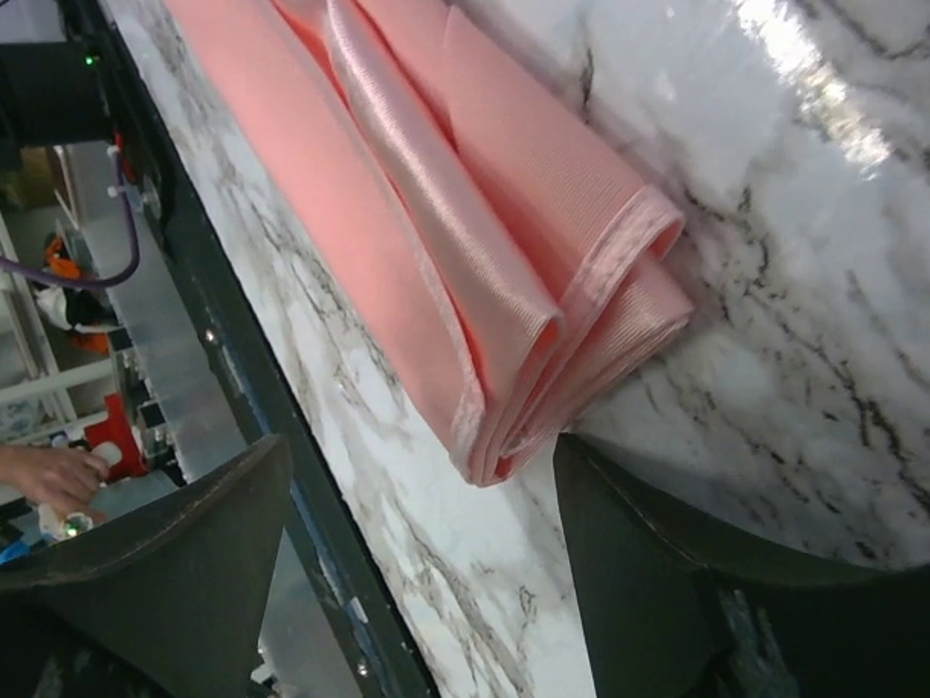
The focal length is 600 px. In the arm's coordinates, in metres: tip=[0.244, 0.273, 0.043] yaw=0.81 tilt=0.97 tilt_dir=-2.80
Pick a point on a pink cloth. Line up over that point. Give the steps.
Pink cloth: pixel (494, 243)
Going straight down, the gripper lands at: (512, 407)
Error right in the picture ≈ 0.019 m (measured in the arm's xy plane; from this camera angle, the point appears left of the landing spot)
Error up in the picture ≈ 0.055 m
Picture right, in the arm's axes = (cos(yaw), sin(yaw)) = (cos(0.81), sin(0.81)) = (0.689, 0.724)
Picture up, in the arm's axes = (-sin(yaw), cos(yaw)) = (-0.724, 0.689)
Move = error right × picture right + error up × picture up = 0.019 × (0.689, 0.724) + 0.055 × (-0.724, 0.689) = (-0.027, 0.052) m
New position = tip + move = (0.244, 0.273) + (-0.027, 0.052) = (0.217, 0.325) m
Distance to move = √((-0.027)² + 0.052²) = 0.059 m
Lined up before the move (within 0.02 m)? 0.059 ≥ 0.02, so no
